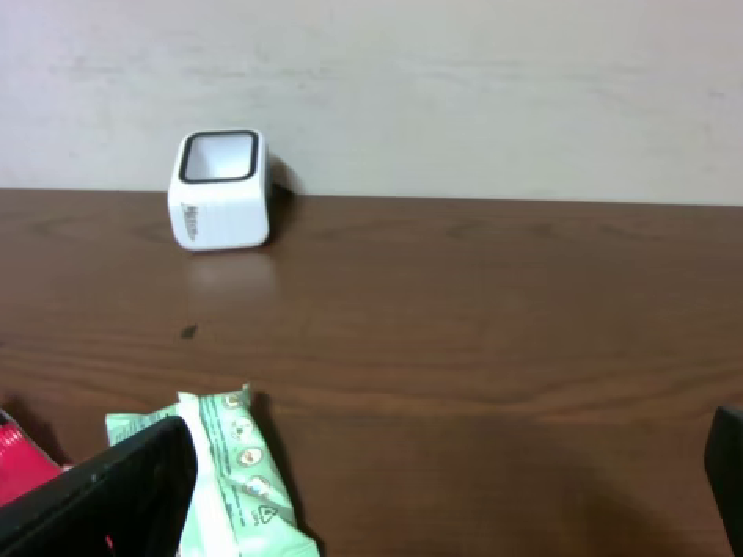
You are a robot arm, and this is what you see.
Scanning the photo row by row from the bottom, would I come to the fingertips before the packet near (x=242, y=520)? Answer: No.
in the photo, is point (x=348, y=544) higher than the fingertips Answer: No.
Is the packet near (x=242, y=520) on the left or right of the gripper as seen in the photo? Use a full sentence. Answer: In this image, the packet near (x=242, y=520) sits on the gripper's left.
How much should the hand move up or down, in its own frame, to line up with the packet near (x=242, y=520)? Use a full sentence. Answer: The gripper's vertical error to the packet near (x=242, y=520), expressed in its own frame, is 12.9 centimeters down.
